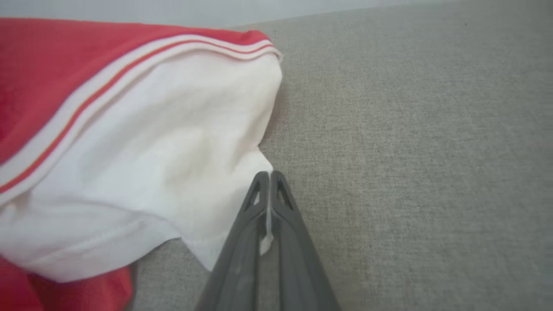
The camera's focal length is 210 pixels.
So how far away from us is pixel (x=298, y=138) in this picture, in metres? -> 0.119 metres
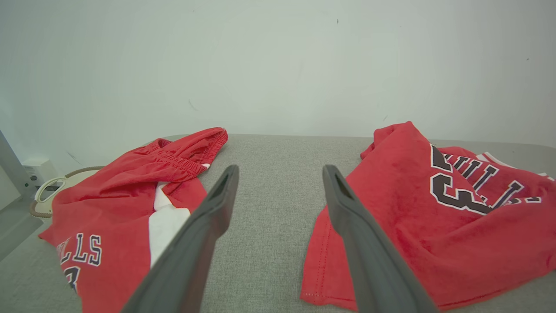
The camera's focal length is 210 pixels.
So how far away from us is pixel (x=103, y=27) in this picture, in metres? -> 0.521 metres
